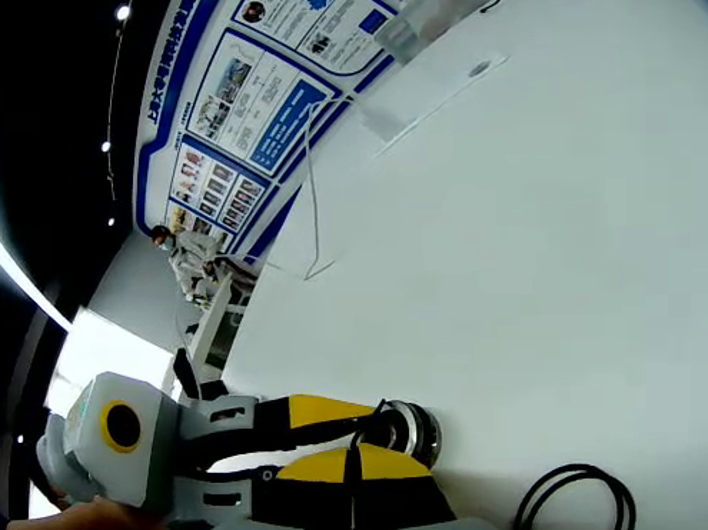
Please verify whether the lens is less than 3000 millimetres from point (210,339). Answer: yep
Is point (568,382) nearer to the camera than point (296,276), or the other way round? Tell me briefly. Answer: Depth-wise, of point (296,276) and point (568,382), the nearer is point (568,382).
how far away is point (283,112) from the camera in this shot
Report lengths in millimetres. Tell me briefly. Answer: The camera sees point (283,112) at a depth of 2245 millimetres.
